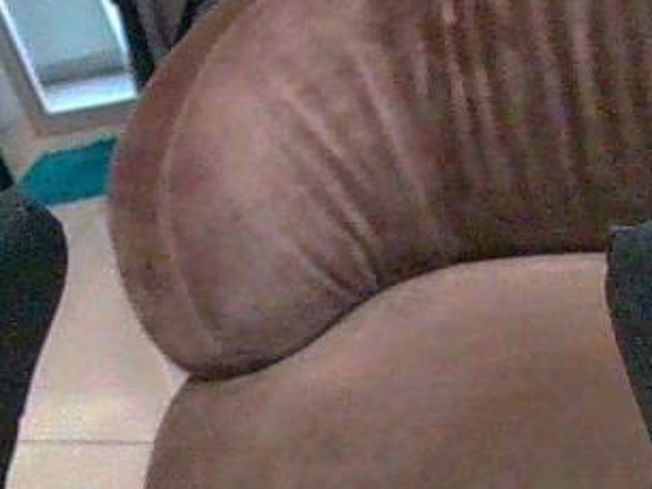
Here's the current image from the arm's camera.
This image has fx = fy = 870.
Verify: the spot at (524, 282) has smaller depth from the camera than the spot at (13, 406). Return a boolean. false
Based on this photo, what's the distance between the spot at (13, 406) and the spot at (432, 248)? 0.837 meters
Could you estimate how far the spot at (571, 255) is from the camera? 0.879 meters
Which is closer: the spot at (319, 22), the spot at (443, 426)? the spot at (443, 426)
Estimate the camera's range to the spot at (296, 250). 0.839 meters
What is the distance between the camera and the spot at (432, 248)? 0.910 meters
